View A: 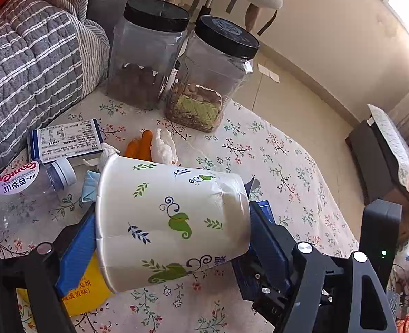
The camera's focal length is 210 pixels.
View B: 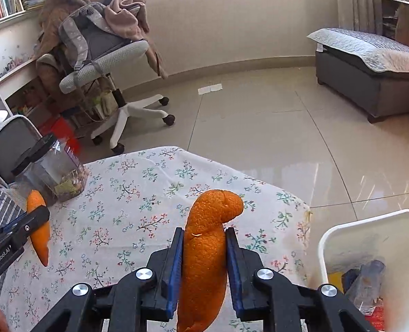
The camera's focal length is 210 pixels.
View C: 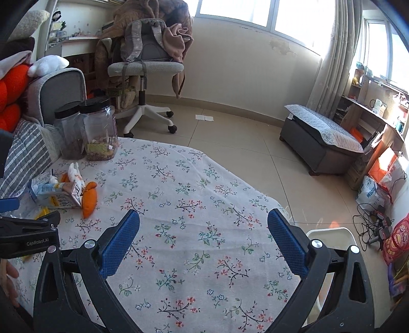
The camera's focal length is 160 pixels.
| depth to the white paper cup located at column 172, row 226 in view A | 0.100 metres. |
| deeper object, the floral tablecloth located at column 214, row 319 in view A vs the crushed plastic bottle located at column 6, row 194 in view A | The floral tablecloth. |
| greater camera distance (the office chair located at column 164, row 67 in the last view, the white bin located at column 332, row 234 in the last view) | The office chair. |
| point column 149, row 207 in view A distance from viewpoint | 0.101 metres. |
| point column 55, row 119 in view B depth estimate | 1.203 metres. |
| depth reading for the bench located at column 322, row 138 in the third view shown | 0.783 metres. |
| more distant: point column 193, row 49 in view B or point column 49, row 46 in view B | Point column 193, row 49 in view B. |
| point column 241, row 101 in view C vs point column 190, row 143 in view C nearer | Point column 190, row 143 in view C. |
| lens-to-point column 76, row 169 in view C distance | 0.285 metres. |
